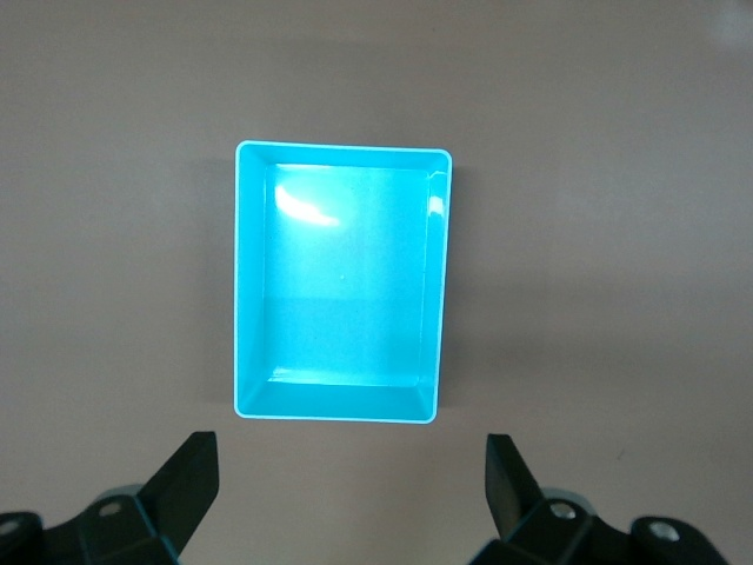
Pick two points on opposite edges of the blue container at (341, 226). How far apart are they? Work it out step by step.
Real size ≈ 24.7 cm
Edge pixels: (235, 278), (444, 285)
Apparent size = √((444 - 235)² + (285 - 278)²) = 209 px
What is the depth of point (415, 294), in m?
0.63
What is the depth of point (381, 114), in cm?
60.1
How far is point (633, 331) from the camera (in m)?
0.65
